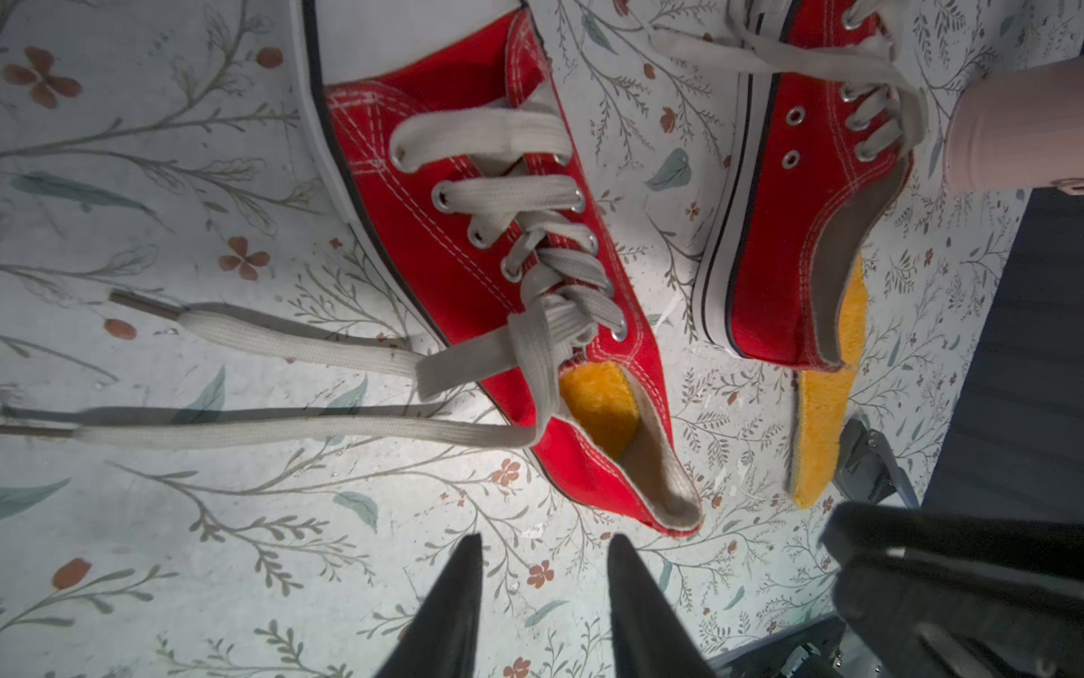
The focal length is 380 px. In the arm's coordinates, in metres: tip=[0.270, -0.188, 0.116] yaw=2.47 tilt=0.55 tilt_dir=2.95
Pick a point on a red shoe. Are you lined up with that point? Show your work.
Red shoe: pixel (468, 234)
Spot straight below the gripper: (442, 409)
Gap right in the picture ≈ 0.001 m
Gap up in the picture ≈ 0.074 m
Picture right, in the arm's axes = (cos(yaw), sin(yaw)) = (cos(2.47), sin(2.47)) = (-0.783, 0.622)
Picture up, in the arm's axes = (-sin(yaw), cos(yaw)) = (-0.622, -0.783)
Move = gap right · picture right + gap up · picture up = 0.001 · (-0.783, 0.622) + 0.074 · (-0.622, -0.783) = (-0.047, -0.057) m
Goal = tip + move = (0.270, -0.188) + (-0.047, -0.057) = (0.223, -0.245) m
Length of the move = √((-0.047)² + (-0.057)²) = 0.074 m
Lined up (within 0.02 m)? 0.074 ≥ 0.02, so no
